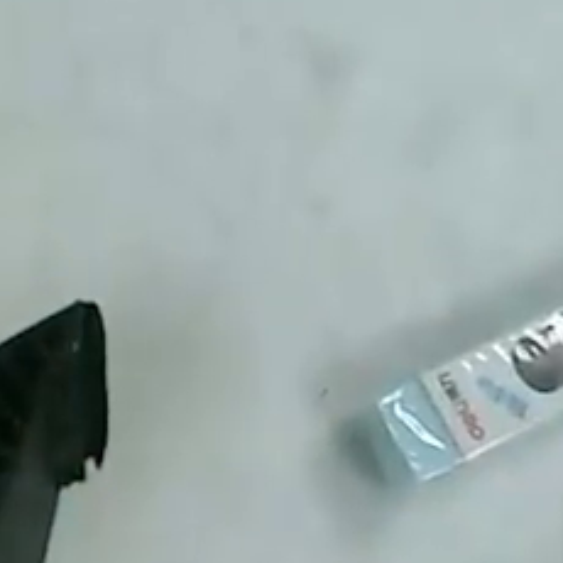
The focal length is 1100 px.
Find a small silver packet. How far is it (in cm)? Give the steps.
Location: (520, 380)
Endpoints: (518, 332), (559, 415)
Apparent span = sqrt((559 - 518)^2 + (415 - 332)^2) = 93 px
Real span: about 1.6 cm
Depth = focal length * real span / apparent span = 1100 * 1.6 / 93 = 18.9 cm
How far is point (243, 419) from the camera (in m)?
0.196
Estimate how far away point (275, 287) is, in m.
0.205
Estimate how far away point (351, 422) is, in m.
0.196
